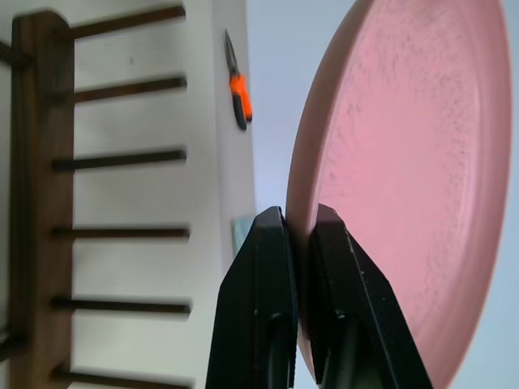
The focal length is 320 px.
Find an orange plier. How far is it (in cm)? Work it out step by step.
Location: (242, 104)
Endpoints: (231, 42), (246, 128)
Size in pixels = √((246 − 231)² + (128 − 42)²) = 87 px
Actual size ≈ 14.8 cm
Depth = focal length × actual size / size in pixels = 320 × 14.8 / 87 = 54.4 cm
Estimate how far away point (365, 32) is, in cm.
8.2
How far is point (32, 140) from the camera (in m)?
0.167
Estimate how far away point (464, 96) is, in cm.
18.3
